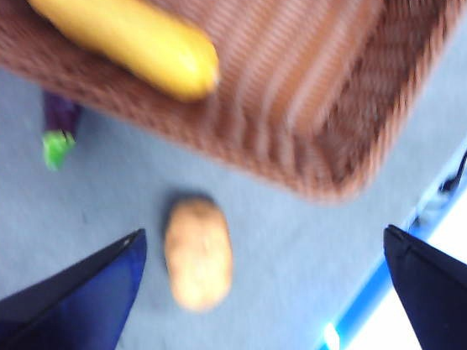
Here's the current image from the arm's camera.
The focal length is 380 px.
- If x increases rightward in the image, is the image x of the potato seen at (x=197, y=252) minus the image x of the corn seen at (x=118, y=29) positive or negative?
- positive
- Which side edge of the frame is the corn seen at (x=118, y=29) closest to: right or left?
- left
